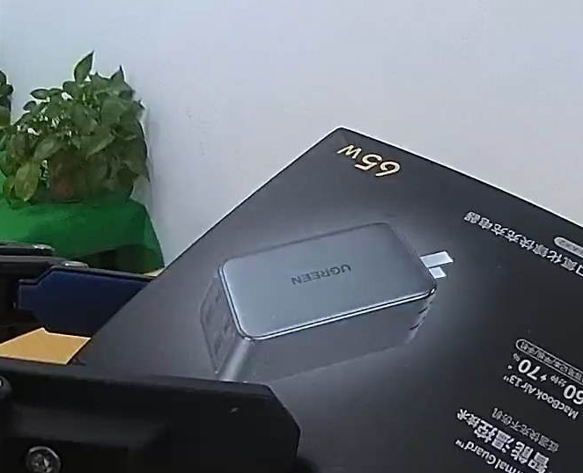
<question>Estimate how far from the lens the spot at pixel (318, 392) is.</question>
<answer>3.5 in</answer>
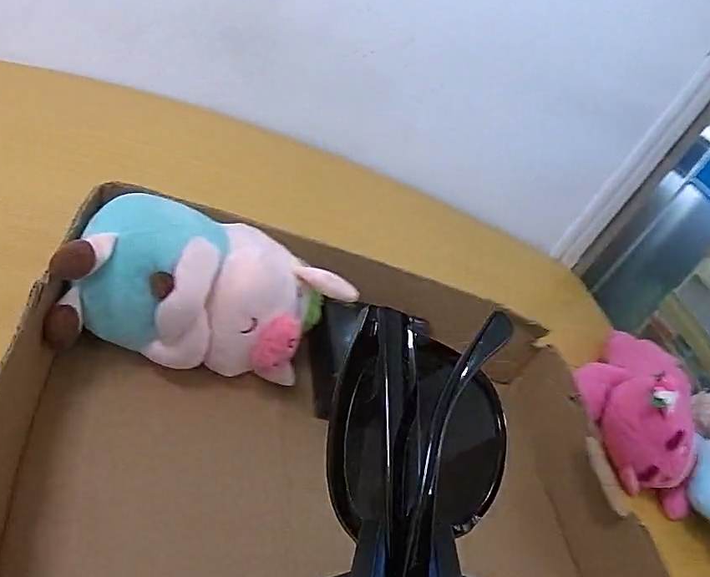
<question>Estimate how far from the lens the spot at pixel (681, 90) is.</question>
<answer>32.5 in</answer>
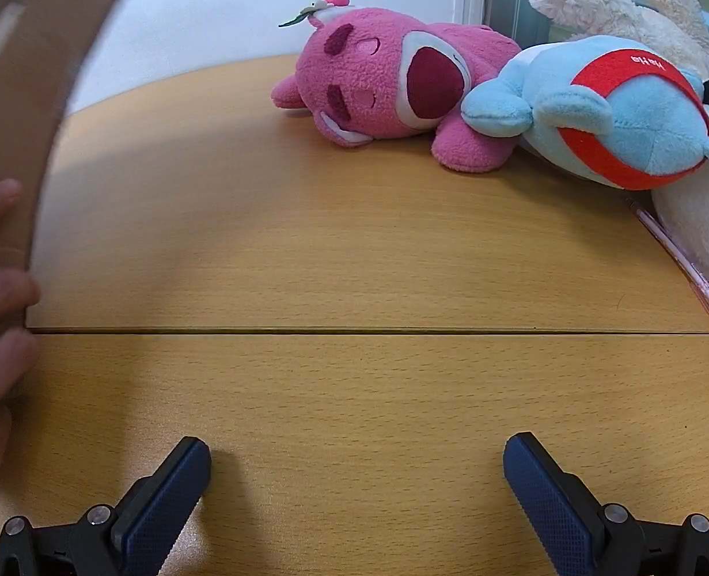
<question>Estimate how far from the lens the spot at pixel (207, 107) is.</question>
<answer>14.7 in</answer>
